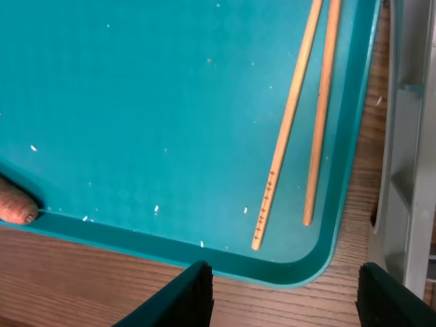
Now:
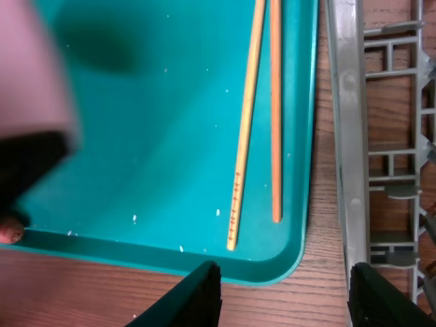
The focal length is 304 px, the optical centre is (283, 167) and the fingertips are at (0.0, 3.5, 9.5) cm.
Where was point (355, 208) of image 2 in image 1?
[423, 219]
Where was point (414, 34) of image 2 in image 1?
out of view
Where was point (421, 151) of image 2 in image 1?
out of view
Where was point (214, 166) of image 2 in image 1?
[247, 163]
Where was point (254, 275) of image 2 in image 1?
[275, 276]
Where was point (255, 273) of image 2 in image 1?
[277, 274]
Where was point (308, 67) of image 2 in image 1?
[361, 72]
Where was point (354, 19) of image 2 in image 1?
out of view
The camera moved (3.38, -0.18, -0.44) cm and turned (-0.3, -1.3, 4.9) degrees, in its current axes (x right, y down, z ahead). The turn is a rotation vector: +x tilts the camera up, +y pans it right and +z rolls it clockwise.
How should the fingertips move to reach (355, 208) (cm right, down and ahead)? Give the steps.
Match in image 1: (423, 219)
Lens distortion: small
Corrected for the turn = (423, 219) rotated by (0.3, 1.3, -4.9) degrees = (435, 205)
Disparity in x = 435 - 355 = 80 px
Pixels from centre = 435 - 283 = 152 px
Depth = (focal length * move right - pixels from centre * move ahead) / disparity = (304 * 3.38 - 152 * (-0.44)) / 80 = (1027.52 - (-66.88)) / 80 = 1094.4 / 80 = 13.7 cm
Right of the camera = (x - centre x) * depth / focal length = (355 - 283) * 13.7 / 304 = 3.2 cm
Down from the camera = (y - centre y) * depth / focal length = (208 - 167) * 13.7 / 304 = 1.8 cm
Offset = (right, down, depth) - fingertips = (3.2, 1.8, 13.7) - (0.0, 3.5, 9.5) = (3.2, -1.7, 4.2) cm
If I closed now, would that point be between the fingertips? no
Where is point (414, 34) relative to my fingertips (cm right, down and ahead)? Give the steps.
Match in image 1: out of view, so can't triangulate
Estimated depth ~ 18.8 cm
Right of the camera = (x - centre x) * depth / focal length = (414 - 283) * 18.8 / 304 = 8.1 cm
Down from the camera = (y - centre y) * depth / focal length = (34 - 167) * 18.8 / 304 = -8.2 cm
Offset = (right, down, depth) - fingertips = (8.1, -8.2, 18.8) - (0.0, 3.5, 9.5) = (8.1, -11.7, 9.3) cm
If I closed now, would that point be between the fingertips? no
